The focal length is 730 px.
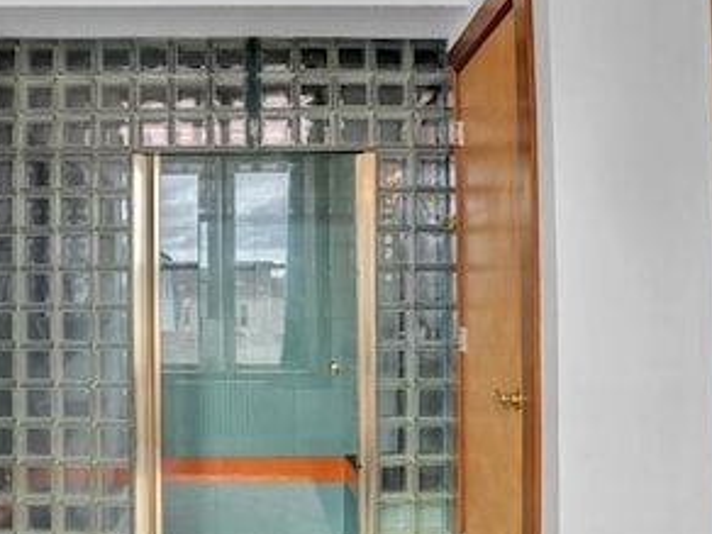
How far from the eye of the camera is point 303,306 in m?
2.86

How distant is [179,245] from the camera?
276 centimetres

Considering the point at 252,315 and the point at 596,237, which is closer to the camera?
the point at 596,237

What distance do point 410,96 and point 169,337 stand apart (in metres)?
1.26

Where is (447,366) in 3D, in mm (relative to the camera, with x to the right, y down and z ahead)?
(324, 372, 2713)

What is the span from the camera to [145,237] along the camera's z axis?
2.66 metres

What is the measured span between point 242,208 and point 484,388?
3.76ft

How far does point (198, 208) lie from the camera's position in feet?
9.17

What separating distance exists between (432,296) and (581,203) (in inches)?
37.2

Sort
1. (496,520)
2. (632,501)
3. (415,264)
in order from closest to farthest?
(632,501)
(496,520)
(415,264)

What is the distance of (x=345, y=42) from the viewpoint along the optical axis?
278 centimetres

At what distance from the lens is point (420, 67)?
2794 mm

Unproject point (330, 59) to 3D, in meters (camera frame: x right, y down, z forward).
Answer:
(-0.11, -0.75, 2.76)

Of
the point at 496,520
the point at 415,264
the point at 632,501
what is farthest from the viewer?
the point at 415,264

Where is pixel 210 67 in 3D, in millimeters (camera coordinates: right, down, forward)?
(-540, -723, 2712)

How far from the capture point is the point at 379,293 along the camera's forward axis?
2.72 metres

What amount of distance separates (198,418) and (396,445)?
0.77 m

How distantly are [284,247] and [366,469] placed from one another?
35.7 inches

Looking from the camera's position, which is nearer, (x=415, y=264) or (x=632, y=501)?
(x=632, y=501)

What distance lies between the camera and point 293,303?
9.39 ft

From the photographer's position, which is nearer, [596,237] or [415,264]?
[596,237]

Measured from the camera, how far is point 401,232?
2745 mm

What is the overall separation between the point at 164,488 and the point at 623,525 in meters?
1.64
